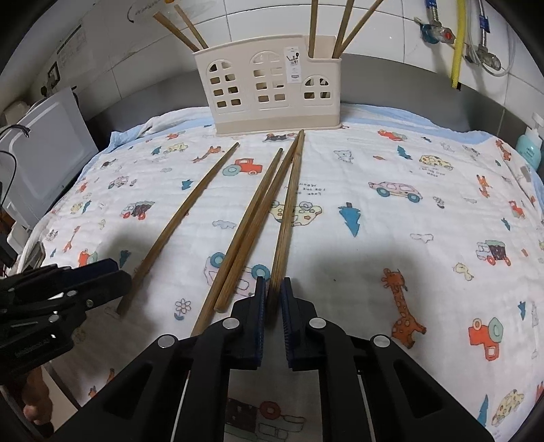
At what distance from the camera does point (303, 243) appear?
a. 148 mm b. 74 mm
a
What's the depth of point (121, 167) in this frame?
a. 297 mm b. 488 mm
a
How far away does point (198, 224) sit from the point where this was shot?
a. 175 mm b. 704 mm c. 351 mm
a
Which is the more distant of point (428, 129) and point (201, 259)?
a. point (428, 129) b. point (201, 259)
a
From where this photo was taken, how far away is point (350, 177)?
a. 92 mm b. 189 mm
b
